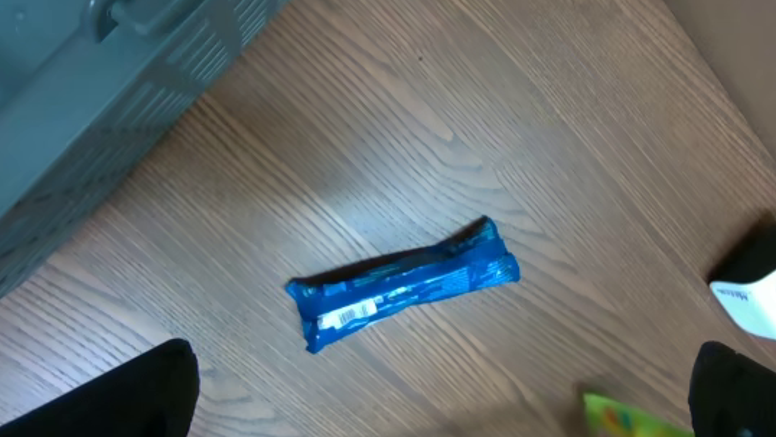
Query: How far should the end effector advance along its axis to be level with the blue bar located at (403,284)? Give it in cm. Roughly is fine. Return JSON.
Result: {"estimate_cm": 25}
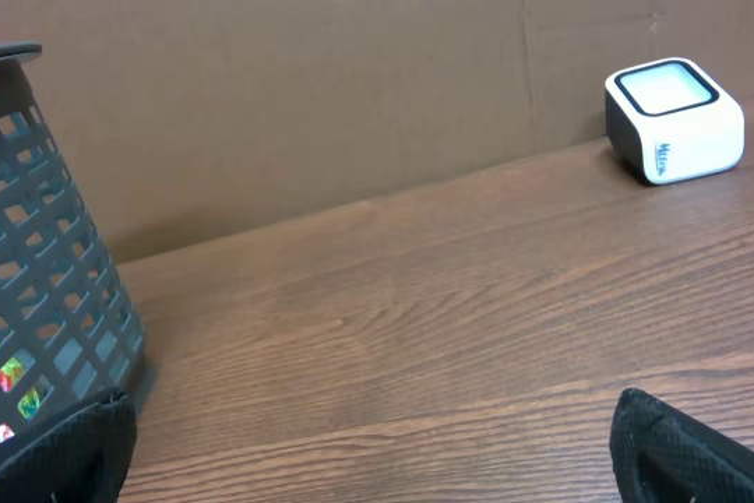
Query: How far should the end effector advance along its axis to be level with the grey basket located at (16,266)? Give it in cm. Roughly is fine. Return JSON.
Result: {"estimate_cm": 18}
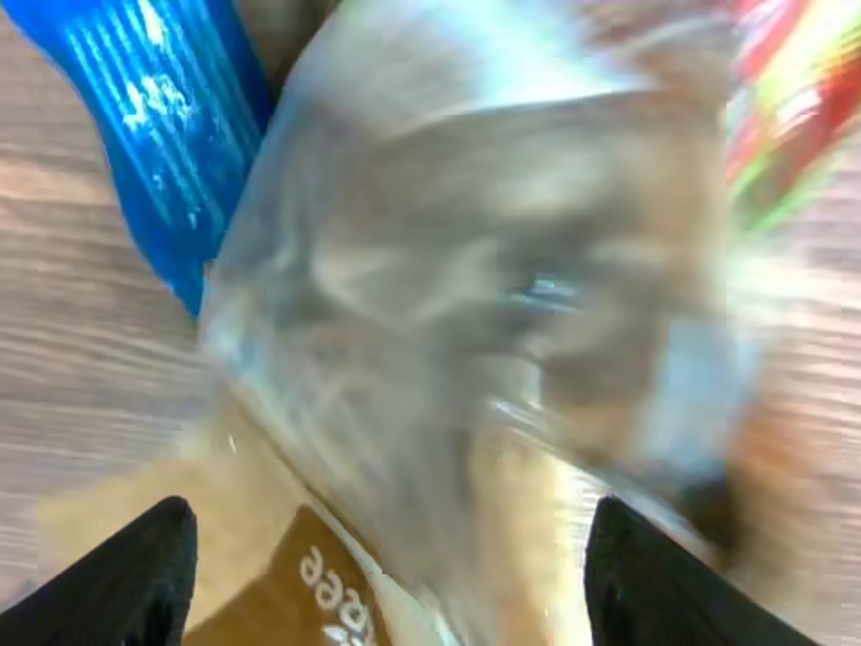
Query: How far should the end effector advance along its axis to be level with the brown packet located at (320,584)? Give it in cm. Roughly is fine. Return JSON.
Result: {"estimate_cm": 3}
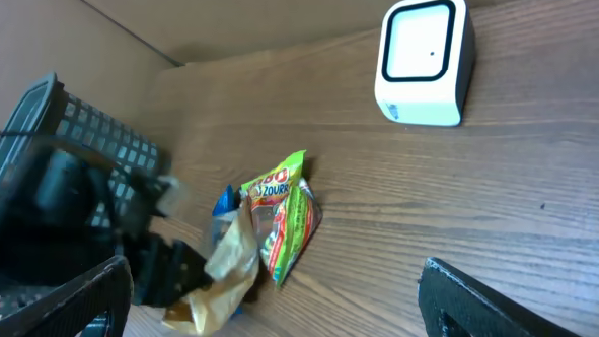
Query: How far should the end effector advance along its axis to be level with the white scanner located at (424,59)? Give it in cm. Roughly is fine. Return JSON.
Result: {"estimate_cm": 28}
